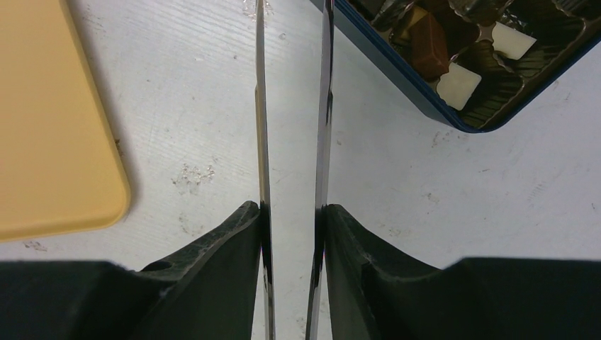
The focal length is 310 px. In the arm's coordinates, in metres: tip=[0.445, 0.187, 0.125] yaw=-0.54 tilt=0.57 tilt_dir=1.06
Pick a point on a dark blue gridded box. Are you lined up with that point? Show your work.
Dark blue gridded box: at (562, 21)
Going straight down, the gripper lands at: (296, 152)
Offset right in the picture ≈ 0.163 m
Offset up in the picture ≈ 0.094 m
Picture right, in the arm's axes = (cos(yaw), sin(yaw)) = (cos(-0.54), sin(-0.54)) = (0.858, -0.514)
Picture up, in the arm's axes = (-sin(yaw), cos(yaw)) = (0.514, 0.858)
Move = offset right * picture right + offset up * picture up = 0.163 * (0.858, -0.514) + 0.094 * (0.514, 0.858) = (0.188, -0.003) m
Target = tip + move = (0.445, 0.187) + (0.188, -0.003) = (0.633, 0.184) m
Length of the move = sqrt(0.188^2 + (-0.003)^2) = 0.188 m
Lined up (within 0.02 m)? 0.188 >= 0.02, so no
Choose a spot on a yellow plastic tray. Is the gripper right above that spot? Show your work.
Yellow plastic tray: at (63, 180)
Going straight down, the gripper lands at: (296, 152)
Offset right in the picture ≈ -0.201 m
Offset up in the picture ≈ -0.026 m
Picture right, in the arm's axes = (cos(yaw), sin(yaw)) = (cos(-0.54), sin(-0.54)) = (0.858, -0.514)
Picture up, in the arm's axes = (-sin(yaw), cos(yaw)) = (0.514, 0.858)
Move = offset right * picture right + offset up * picture up = -0.201 * (0.858, -0.514) + (-0.026) * (0.514, 0.858) = (-0.186, 0.081) m
Target = tip + move = (0.445, 0.187) + (-0.186, 0.081) = (0.259, 0.268) m
Length of the move = sqrt((-0.186)^2 + 0.081^2) = 0.203 m
Lined up (within 0.02 m)? 0.203 >= 0.02, so no
